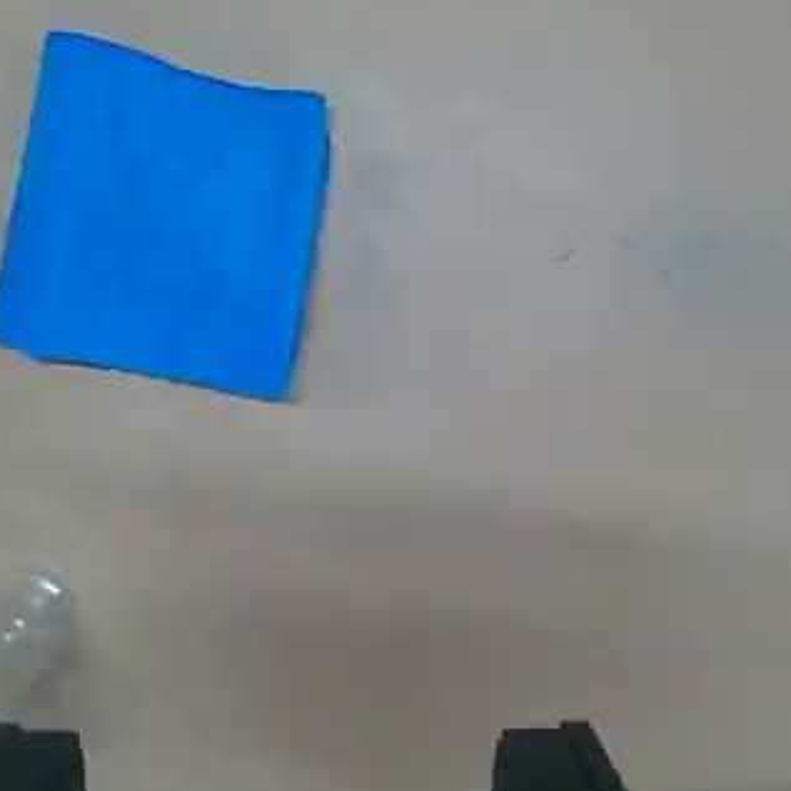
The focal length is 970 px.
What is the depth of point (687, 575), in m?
0.627
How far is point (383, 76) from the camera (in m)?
0.591
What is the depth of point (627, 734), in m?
0.642
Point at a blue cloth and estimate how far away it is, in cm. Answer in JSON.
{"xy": [163, 228], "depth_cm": 56.8}
